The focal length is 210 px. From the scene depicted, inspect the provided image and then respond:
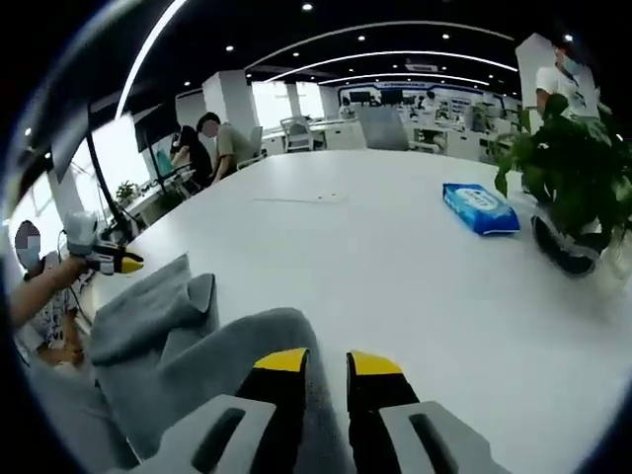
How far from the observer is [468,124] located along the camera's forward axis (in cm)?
206.6

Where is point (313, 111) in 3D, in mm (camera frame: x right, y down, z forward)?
(-346, -4497, 5516)

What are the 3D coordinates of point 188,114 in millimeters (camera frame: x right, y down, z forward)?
(-2820, -2871, 2902)

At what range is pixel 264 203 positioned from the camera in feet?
1.704

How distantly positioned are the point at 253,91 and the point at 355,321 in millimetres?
5633

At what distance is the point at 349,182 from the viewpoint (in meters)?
0.550

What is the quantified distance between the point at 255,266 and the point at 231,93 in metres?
4.188

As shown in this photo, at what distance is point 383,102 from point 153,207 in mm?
5416

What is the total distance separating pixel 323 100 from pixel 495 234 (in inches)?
273.26

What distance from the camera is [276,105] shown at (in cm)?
451.4

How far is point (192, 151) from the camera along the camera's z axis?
5.989 feet

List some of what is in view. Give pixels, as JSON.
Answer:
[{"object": "dark pot", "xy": [565, 255]}]

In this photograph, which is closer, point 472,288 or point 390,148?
point 472,288

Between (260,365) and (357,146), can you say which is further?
(357,146)

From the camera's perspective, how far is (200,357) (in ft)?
0.506

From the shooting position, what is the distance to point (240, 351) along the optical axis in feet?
0.536

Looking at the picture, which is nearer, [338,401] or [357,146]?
[338,401]

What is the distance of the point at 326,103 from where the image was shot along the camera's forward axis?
17.596 feet
